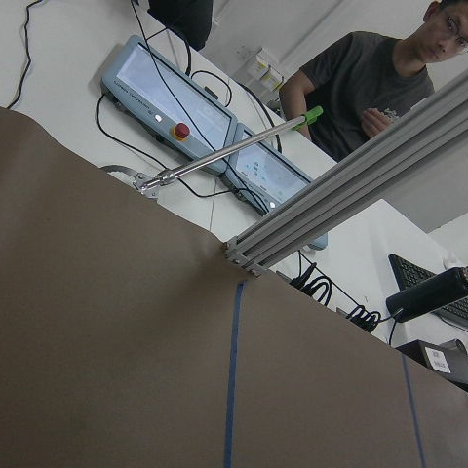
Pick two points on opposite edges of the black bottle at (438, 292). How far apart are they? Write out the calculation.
Actual size ~ 6.5 cm
Edges: (432, 277), (444, 304)
Size in the image = sqrt((444 - 432)**2 + (304 - 277)**2) = 30 px
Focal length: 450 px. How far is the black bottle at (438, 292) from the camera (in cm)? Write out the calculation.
Distance = focal length * actual size / size in the image = 450 * 6.5 / 30 = 97.5 cm
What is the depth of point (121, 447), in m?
0.429
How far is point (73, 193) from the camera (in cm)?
54.5
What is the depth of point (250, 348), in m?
0.600
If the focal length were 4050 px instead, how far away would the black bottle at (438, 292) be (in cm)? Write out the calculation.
Distance = focal length * actual size / size in the image = 4050 * 6.5 / 30 = 877.5 cm
